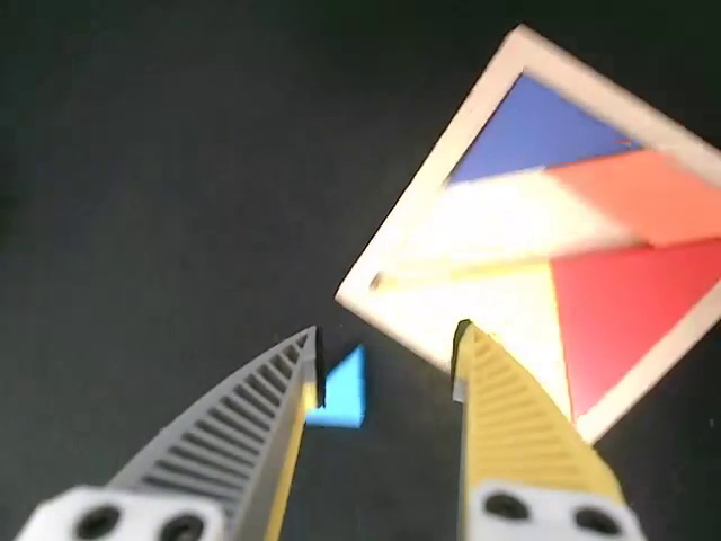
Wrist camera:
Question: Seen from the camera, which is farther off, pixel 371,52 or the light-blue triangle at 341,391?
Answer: the light-blue triangle at 341,391

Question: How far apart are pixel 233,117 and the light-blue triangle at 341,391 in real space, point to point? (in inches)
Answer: 4.8 inches

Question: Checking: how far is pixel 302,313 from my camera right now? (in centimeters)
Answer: 22.2 centimeters

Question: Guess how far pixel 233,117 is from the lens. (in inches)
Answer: 8.1 inches

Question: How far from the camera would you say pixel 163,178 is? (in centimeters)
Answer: 21.9 centimeters

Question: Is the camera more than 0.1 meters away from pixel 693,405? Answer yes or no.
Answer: yes

